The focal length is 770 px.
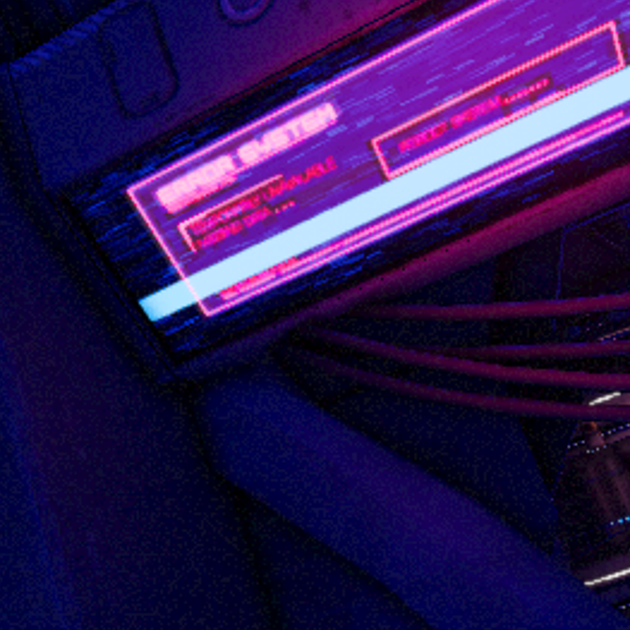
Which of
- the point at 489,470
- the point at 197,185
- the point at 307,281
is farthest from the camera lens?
the point at 489,470

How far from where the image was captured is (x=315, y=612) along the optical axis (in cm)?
551

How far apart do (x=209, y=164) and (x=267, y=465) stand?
218 centimetres

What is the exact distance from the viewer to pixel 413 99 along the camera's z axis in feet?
15.2

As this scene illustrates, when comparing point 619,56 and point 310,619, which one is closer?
point 619,56

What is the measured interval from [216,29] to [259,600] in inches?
151

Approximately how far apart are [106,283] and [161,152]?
3.08 feet

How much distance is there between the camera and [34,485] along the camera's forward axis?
12.0 feet

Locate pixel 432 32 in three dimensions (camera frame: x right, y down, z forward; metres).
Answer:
(0.64, -1.53, 4.48)

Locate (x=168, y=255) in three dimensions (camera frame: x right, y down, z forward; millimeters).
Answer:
(-957, -360, 5050)

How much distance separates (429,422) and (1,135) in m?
4.37

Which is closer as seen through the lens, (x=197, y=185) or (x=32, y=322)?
(x=32, y=322)

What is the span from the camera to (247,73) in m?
4.51

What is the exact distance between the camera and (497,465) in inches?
273

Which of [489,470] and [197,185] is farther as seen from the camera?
[489,470]

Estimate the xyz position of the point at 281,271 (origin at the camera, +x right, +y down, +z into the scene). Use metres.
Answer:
(-0.23, -0.25, 5.13)

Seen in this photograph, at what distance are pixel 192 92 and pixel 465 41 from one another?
1568mm

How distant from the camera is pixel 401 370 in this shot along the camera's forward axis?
743 centimetres

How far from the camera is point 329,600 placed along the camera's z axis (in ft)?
18.1

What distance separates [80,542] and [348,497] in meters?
2.13

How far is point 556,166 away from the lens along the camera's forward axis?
4.85 meters

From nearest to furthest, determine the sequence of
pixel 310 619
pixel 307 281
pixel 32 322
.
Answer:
pixel 32 322
pixel 307 281
pixel 310 619

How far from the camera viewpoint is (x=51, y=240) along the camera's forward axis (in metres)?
4.88
